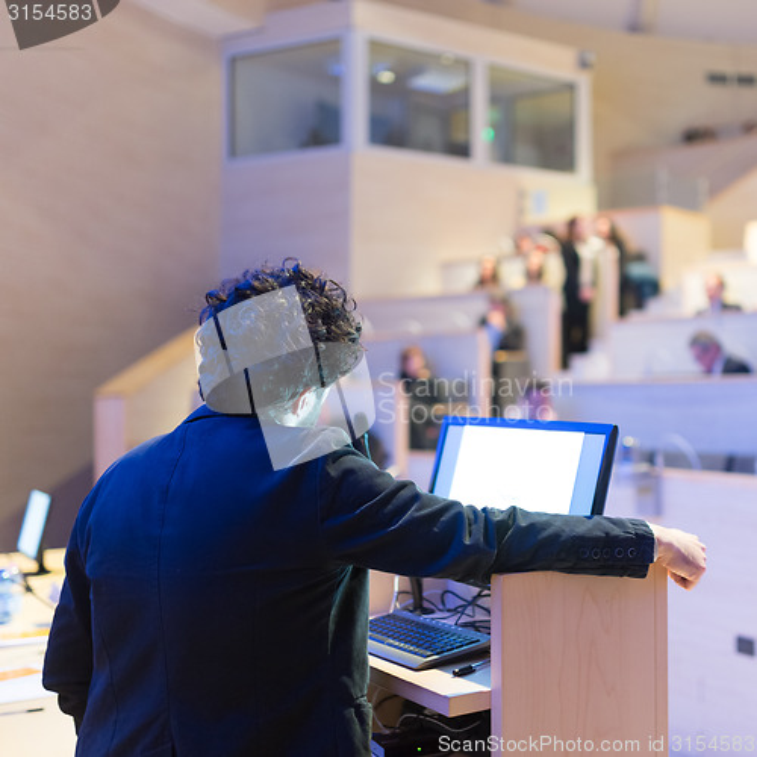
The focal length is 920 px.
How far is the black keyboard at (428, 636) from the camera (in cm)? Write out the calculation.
Opposite edges: (369, 619), (489, 650)
True span ≈ 21.8 cm
Span in the image = √((489 − 369)² + (650 − 619)²) = 124 px
Distance from the camera = focal length × true span / span in the image = 920 × 21.8 / 124 = 161.7 cm
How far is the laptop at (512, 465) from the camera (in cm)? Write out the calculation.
Opposite edges: (434, 458), (611, 472)
True span ≈ 32.3 cm
Span in the image = √((611 − 434)² + (472 − 458)²) = 178 px
Distance from the camera = focal length × true span / span in the image = 920 × 32.3 / 178 = 166.9 cm
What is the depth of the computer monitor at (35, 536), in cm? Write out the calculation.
Opposite edges: (39, 490), (35, 573)
True span ≈ 28.0 cm
Span in the image = √((39 − 35)² + (573 − 490)²) = 83 px
Distance from the camera = focal length × true span / span in the image = 920 × 28.0 / 83 = 310.4 cm
